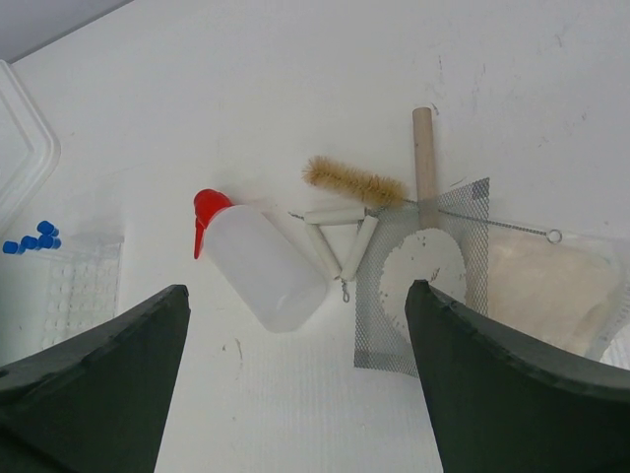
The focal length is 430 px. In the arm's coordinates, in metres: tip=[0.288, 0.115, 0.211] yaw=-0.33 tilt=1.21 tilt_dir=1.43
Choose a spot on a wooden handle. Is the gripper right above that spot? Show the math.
Wooden handle: pixel (423, 113)
Where the gripper would land: (415, 329)
Offset right in the picture ~ 0.027 m
Offset up in the picture ~ 0.154 m
Picture right, in the arm's axes = (cos(yaw), sin(yaw)) = (cos(-0.33), sin(-0.33)) = (0.946, -0.324)
Picture up, in the arm's axes = (-sin(yaw), cos(yaw)) = (0.324, 0.946)
Move = offset right * picture right + offset up * picture up = 0.027 * (0.946, -0.324) + 0.154 * (0.324, 0.946) = (0.075, 0.137) m
Goal = tip + move = (0.288, 0.115) + (0.075, 0.137) = (0.363, 0.252) m
Distance to move = sqrt(0.075**2 + 0.137**2) = 0.156 m
Lined up (within 0.02 m)? 0.156 >= 0.02, so no
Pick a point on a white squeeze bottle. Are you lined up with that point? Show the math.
White squeeze bottle: pixel (275, 280)
Where the gripper would land: (415, 329)
Offset right in the picture ~ -0.090 m
Offset up in the picture ~ 0.036 m
Picture right, in the arm's axes = (cos(yaw), sin(yaw)) = (cos(-0.33), sin(-0.33)) = (0.946, -0.324)
Picture up, in the arm's axes = (-sin(yaw), cos(yaw)) = (0.324, 0.946)
Move = offset right * picture right + offset up * picture up = -0.090 * (0.946, -0.324) + 0.036 * (0.324, 0.946) = (-0.073, 0.063) m
Goal = tip + move = (0.288, 0.115) + (-0.073, 0.063) = (0.215, 0.178) m
Distance to move = sqrt((-0.073)**2 + 0.063**2) = 0.096 m
Lined up (within 0.02 m)? 0.096 >= 0.02, so no
